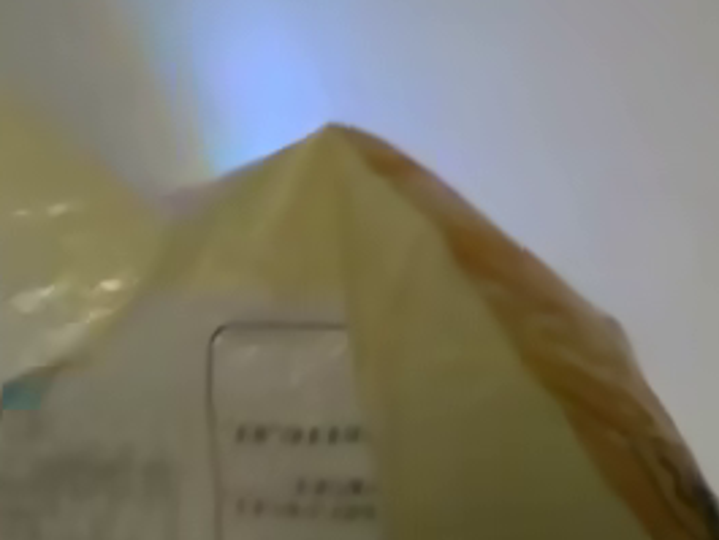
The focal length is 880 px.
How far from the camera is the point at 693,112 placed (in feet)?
0.962

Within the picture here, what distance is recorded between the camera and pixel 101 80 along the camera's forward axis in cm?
42.0

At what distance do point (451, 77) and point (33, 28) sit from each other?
0.207 m

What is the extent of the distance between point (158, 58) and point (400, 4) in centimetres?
12.3

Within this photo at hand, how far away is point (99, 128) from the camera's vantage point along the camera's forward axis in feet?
1.421

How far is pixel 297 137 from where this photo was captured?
0.384 metres

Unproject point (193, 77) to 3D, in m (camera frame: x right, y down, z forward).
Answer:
(-0.070, -0.084, 0.395)

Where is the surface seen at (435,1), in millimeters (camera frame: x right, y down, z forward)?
(28, -100, 323)

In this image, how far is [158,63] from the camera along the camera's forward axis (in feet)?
1.316

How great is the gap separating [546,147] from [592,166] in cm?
1.9

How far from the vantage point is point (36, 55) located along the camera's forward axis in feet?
1.415

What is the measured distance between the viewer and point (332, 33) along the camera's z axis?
0.353m

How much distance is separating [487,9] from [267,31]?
0.323 ft

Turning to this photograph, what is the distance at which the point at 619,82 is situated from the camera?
301 mm

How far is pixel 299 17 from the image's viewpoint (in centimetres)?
35.7

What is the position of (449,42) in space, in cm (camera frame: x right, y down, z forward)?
(3.4, -8.6, 32.8)
